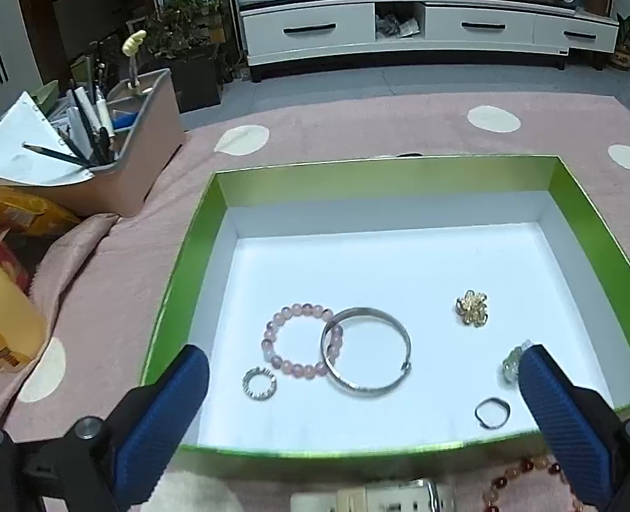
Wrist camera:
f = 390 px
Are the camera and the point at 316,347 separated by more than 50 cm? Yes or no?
no
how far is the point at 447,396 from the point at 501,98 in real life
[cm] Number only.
43.6
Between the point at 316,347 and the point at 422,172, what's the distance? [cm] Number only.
14.8
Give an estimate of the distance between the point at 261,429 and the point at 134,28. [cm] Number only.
382.1
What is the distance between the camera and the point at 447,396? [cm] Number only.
21.9
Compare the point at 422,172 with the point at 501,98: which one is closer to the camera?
point at 422,172
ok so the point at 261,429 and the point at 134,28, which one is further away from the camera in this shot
point at 134,28
